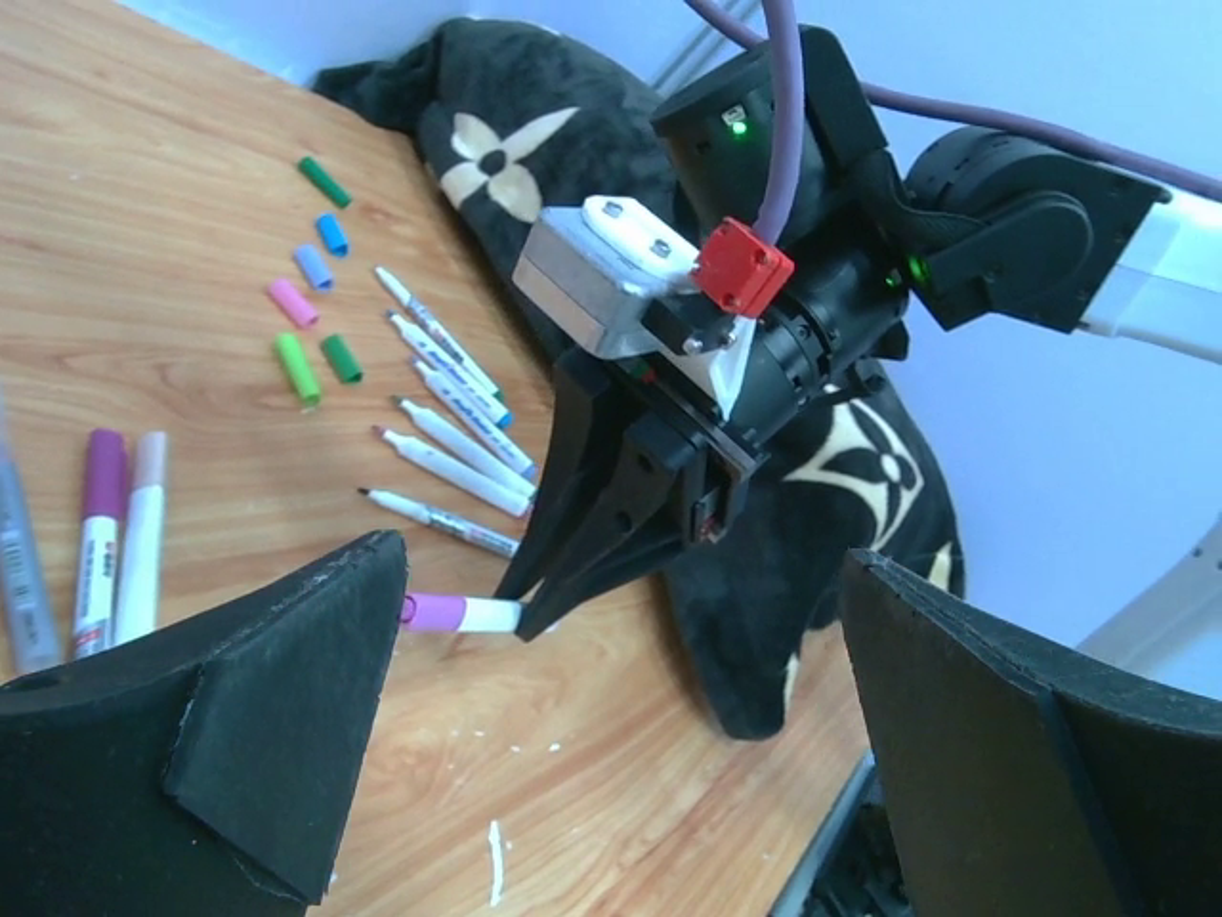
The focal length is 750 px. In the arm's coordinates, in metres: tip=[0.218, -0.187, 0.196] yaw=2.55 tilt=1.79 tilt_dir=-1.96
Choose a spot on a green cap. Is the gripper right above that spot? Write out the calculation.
Green cap: pixel (291, 352)
Where the gripper would land: (199, 904)
Offset right in the image ≈ -0.088 m (measured in the arm's xy plane; from this camera angle, the point appears right of the landing spot)
Offset up in the image ≈ 0.251 m
Image right, in the arm's axes = (cos(yaw), sin(yaw)) = (cos(2.55), sin(2.55)) = (-0.830, 0.558)
Image up, in the arm's axes = (-sin(yaw), cos(yaw)) = (-0.558, -0.830)
Move = offset right × image right + offset up × image up = -0.088 × (-0.830, 0.558) + 0.251 × (-0.558, -0.830) = (-0.067, -0.257) m
New position = tip + move = (0.218, -0.187) + (-0.067, -0.257) = (0.151, -0.444) m
Distance to move = √((-0.067)² + (-0.257)²) = 0.266 m
Lined up (within 0.02 m)? 0.266 ≥ 0.02, so no
